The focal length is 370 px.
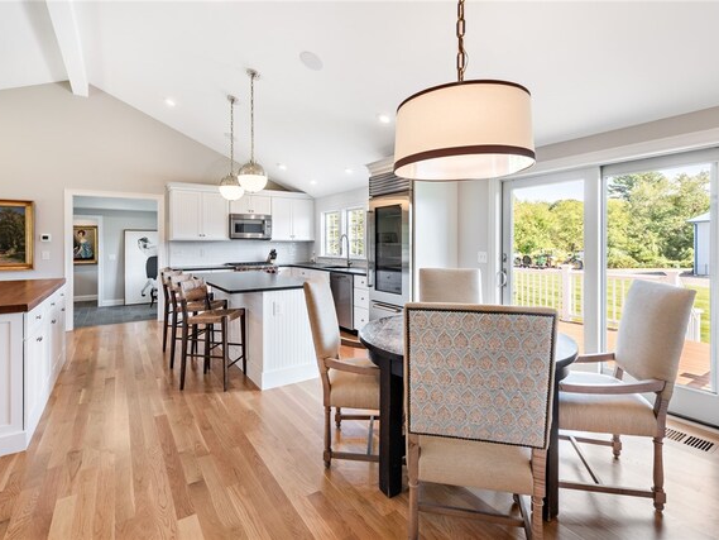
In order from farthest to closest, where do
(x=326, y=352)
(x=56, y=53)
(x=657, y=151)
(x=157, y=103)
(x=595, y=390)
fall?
1. (x=157, y=103)
2. (x=56, y=53)
3. (x=657, y=151)
4. (x=326, y=352)
5. (x=595, y=390)

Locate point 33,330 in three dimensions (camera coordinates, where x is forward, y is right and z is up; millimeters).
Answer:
(2417, -2199, -409)

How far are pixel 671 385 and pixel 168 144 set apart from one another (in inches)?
272

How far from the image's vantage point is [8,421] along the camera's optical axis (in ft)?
7.18

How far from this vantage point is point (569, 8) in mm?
2165

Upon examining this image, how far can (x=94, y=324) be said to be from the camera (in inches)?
229

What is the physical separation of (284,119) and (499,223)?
113 inches

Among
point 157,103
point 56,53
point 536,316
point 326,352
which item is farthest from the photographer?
point 157,103

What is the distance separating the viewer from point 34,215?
5166mm

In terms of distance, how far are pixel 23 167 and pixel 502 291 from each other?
6.56 metres

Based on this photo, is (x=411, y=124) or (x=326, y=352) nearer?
(x=411, y=124)

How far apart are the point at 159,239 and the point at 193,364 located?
3098mm

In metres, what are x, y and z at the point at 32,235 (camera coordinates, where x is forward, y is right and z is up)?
(5.13, -4.68, 0.49)

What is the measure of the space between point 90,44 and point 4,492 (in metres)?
4.69

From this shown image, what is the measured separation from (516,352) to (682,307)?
1067 mm

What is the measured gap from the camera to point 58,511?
5.63ft

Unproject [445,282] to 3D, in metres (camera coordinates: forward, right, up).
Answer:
(2.86, 0.65, -0.10)

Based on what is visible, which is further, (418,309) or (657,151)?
(657,151)

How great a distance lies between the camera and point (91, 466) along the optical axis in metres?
2.08

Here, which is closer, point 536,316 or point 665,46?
point 536,316

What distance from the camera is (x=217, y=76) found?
4.20 m

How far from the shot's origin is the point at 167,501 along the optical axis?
1805 mm

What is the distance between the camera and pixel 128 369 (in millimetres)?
3725
